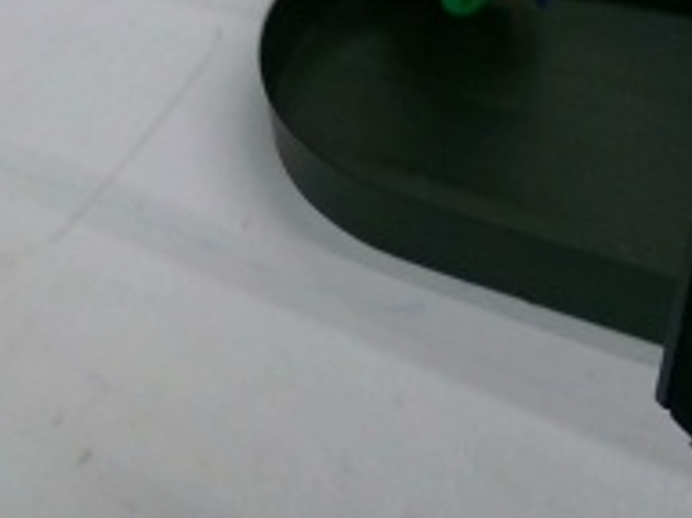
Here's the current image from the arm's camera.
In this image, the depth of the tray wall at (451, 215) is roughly twenty-two centimetres.
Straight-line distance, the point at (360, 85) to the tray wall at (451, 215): nine centimetres.
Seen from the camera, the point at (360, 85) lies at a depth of twenty-nine centimetres.
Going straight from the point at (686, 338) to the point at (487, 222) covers eleven centimetres.
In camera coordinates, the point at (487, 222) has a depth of twenty-one centimetres.
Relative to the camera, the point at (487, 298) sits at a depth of twenty-three centimetres.
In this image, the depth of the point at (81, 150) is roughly twenty-eight centimetres.
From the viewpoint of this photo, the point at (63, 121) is twenty-nine centimetres away.
